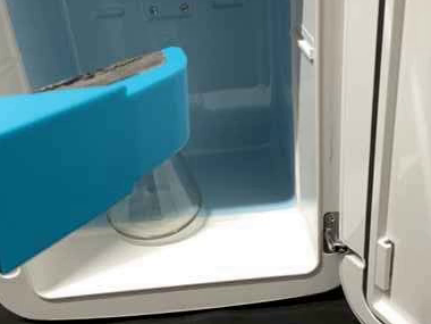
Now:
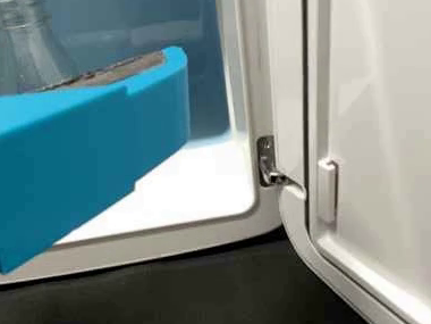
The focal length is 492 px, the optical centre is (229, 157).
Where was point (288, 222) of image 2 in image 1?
[347, 285]
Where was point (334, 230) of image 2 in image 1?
[388, 297]
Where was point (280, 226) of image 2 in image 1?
[339, 287]
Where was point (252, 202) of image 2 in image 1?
[315, 265]
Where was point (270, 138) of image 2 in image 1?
[335, 213]
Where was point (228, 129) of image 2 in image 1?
[293, 196]
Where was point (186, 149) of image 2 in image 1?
[255, 212]
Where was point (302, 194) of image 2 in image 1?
[361, 264]
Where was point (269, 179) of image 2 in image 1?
[333, 248]
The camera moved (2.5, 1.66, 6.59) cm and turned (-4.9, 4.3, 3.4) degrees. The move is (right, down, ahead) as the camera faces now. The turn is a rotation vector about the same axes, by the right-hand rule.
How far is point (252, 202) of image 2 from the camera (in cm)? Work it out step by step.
Match in image 1: (315, 265)
Lens distortion: small
Corrected for the turn = (315, 265) rotated by (4.9, -4.3, -3.4) degrees = (281, 217)
Parallax in x = 281 - 252 = 29 px
Pixels from centre = 281 - 229 = 52 px
Depth = (focal length × move right - pixels from centre × move ahead) / parallax = (492 × 2.5 - 52 × 6.59) / 29 = (1230 - 342.68) / 29 = 887.32 / 29 = 30.6 cm
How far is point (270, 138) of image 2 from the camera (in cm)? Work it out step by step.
Match in image 1: (335, 213)
Lens distortion: small
Corrected for the turn = (335, 213) rotated by (4.9, -4.3, -3.4) degrees = (298, 165)
Parallax in x = 298 - 270 = 28 px
Pixels from centre = 298 - 229 = 69 px
Depth = (focal length × move right - pixels from centre × move ahead) / parallax = (492 × 2.5 - 69 × 6.59) / 28 = (1230 - 454.71) / 28 = 775.29 / 28 = 27.7 cm
